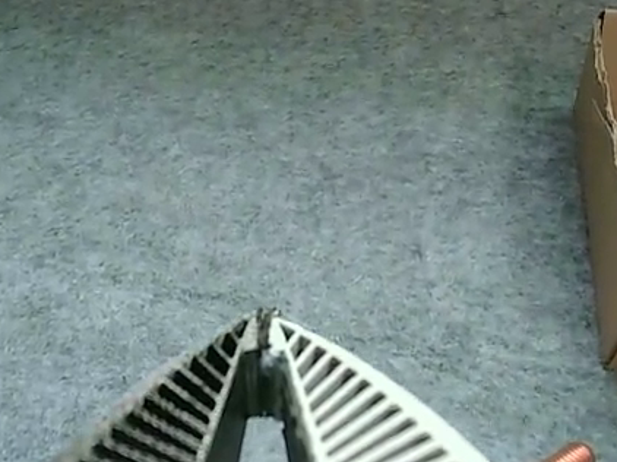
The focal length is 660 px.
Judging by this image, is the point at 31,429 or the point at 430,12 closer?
the point at 31,429

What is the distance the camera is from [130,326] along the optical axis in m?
0.262

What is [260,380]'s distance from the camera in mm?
121

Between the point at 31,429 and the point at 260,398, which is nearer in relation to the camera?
the point at 260,398

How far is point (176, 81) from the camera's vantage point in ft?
1.212

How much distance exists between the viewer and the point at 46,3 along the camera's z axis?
1.432 feet

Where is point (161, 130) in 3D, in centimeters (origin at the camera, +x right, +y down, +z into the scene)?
(-7.6, -5.2, 34.1)

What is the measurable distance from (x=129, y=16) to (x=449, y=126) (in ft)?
0.725

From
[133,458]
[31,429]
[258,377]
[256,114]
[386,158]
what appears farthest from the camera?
[256,114]

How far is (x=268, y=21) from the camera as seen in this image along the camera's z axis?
404 millimetres

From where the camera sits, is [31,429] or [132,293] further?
[132,293]

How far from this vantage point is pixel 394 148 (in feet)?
1.051

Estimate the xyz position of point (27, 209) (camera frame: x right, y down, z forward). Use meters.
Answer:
(-0.132, -0.010, 0.309)

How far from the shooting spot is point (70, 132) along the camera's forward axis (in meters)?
0.345

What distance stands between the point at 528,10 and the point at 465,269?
202 mm

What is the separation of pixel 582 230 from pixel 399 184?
80 millimetres

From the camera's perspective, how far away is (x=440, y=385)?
9.29 inches

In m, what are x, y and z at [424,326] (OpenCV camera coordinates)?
(0.044, 0.037, 0.252)

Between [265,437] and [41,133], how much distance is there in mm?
212

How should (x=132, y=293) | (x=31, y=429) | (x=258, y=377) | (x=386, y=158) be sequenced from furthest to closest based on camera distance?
1. (x=386, y=158)
2. (x=132, y=293)
3. (x=31, y=429)
4. (x=258, y=377)

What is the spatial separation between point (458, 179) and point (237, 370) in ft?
0.687

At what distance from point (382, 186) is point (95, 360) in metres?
0.144

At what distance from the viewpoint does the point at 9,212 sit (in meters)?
0.309
